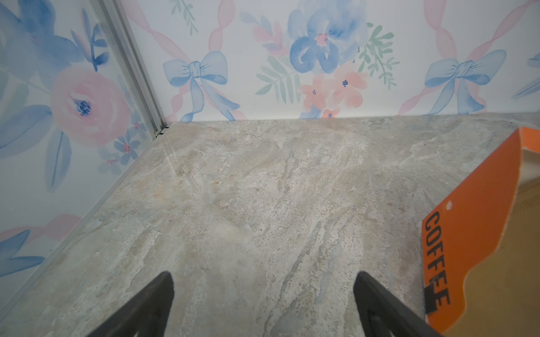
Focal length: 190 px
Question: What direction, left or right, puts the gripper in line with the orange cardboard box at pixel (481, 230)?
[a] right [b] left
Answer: [a]

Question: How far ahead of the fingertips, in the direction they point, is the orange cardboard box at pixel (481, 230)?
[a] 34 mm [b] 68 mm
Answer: [a]

